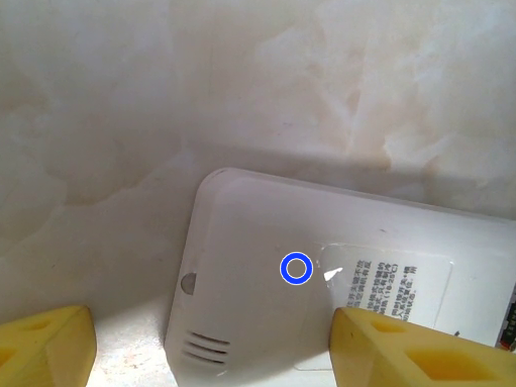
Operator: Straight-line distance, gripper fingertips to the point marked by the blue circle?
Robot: ~2.4cm
